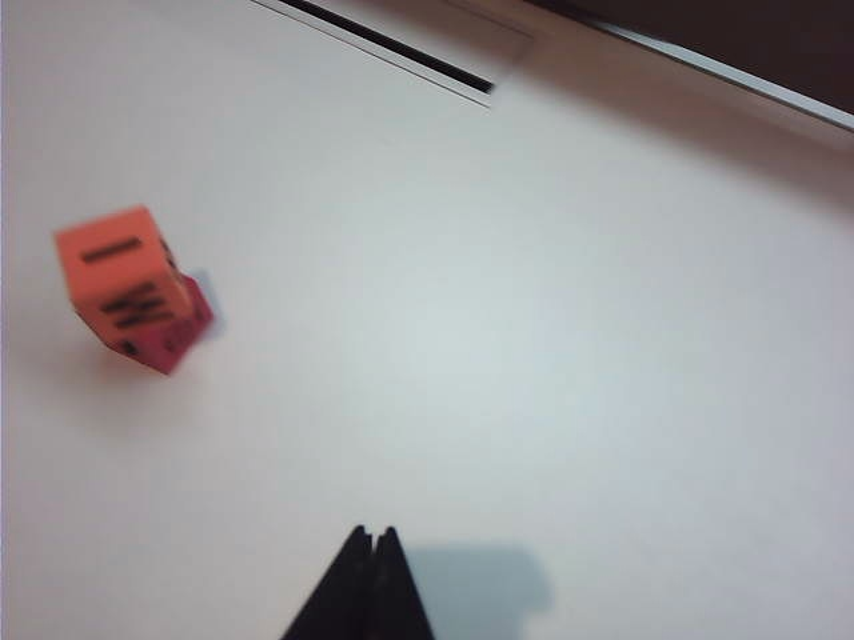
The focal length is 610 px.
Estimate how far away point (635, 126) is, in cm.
53.8
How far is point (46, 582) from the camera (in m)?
0.340
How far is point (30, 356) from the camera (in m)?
0.408
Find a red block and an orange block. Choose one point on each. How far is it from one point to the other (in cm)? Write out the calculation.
Red block: at (158, 347), depth ≈ 38.2 cm
Orange block: at (123, 279), depth ≈ 32.4 cm
Difference in the image plane ≈ 4.0 cm
Depth difference = 38.2 − 32.4 = 5.8 cm
Straight-line distance = √(difference in the image plane² + depth difference²) = √(4.0² + 5.8²) = 7.0 cm
